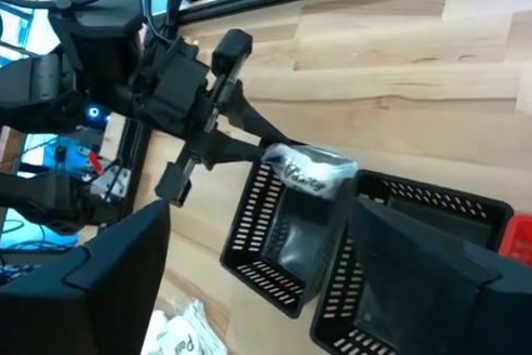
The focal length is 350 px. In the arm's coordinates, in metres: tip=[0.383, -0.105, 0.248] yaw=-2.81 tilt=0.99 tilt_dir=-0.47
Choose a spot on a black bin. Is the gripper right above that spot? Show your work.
Black bin: pixel (471, 215)
Spot straight below the gripper: (481, 243)
Gap right in the picture: about 0.000 m
Gap up in the picture: about 0.020 m
Picture right, in the arm's axes = (cos(yaw), sin(yaw)) = (cos(-2.81), sin(-2.81)) = (-0.946, -0.326)
Picture up, in the arm's axes = (-sin(yaw), cos(yaw)) = (0.326, -0.946)
Move = gap right * picture right + gap up * picture up = 0.000 * (-0.946, -0.326) + 0.020 * (0.326, -0.946) = (0.007, -0.019) m
Target = tip + move = (0.383, -0.105) + (0.007, -0.019) = (0.390, -0.124) m
Length of the move = sqrt(0.007^2 + (-0.019)^2) = 0.02025 m
Lined up (within 0.02 m)? 0.02025 >= 0.02, so no
